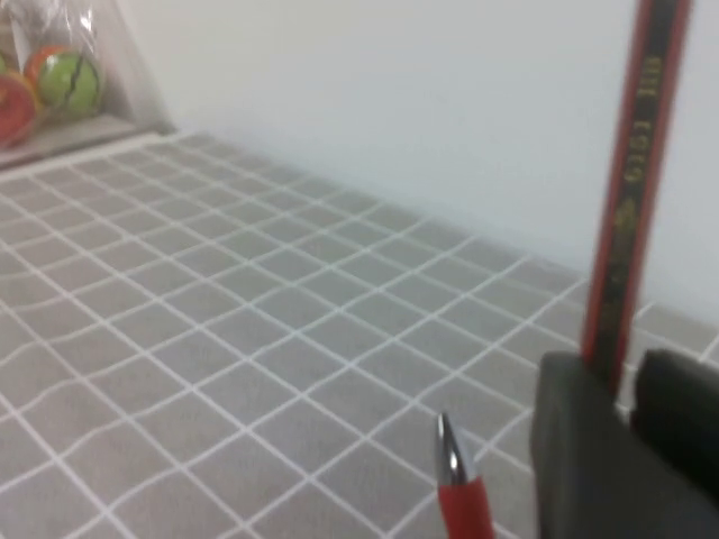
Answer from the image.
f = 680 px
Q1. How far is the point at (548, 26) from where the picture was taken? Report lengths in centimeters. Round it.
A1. 41

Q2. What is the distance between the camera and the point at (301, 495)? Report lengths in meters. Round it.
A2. 0.30

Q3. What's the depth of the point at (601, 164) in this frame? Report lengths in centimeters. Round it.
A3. 43

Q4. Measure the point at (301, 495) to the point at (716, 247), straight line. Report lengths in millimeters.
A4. 266

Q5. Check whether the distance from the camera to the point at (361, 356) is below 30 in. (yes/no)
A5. yes

